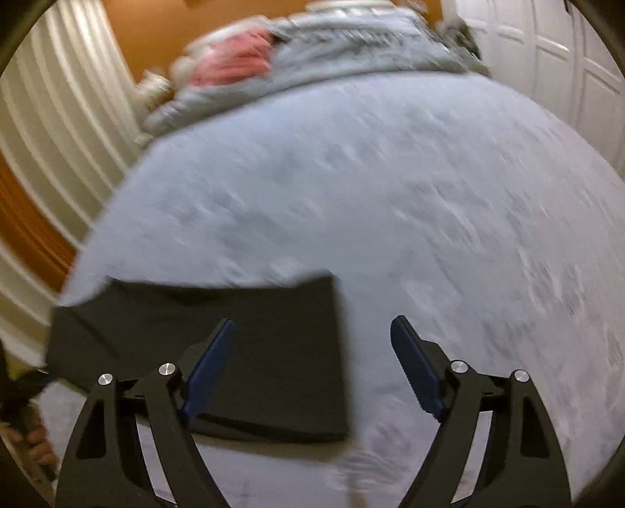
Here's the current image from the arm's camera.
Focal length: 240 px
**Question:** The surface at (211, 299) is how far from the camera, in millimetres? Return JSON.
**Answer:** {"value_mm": 269}

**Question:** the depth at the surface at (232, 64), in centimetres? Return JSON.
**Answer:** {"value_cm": 81.2}

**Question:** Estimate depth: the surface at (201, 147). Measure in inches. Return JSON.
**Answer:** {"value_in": 24.5}

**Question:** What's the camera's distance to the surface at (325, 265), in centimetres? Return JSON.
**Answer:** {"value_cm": 26.5}

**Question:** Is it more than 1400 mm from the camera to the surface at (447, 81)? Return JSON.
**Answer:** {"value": false}

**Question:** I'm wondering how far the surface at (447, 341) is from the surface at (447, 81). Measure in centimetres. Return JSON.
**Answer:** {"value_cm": 92.6}

